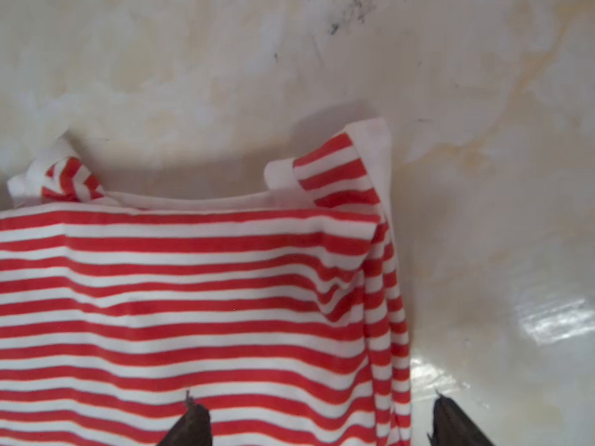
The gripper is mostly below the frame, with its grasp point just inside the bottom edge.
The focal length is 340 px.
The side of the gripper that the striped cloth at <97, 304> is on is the left.
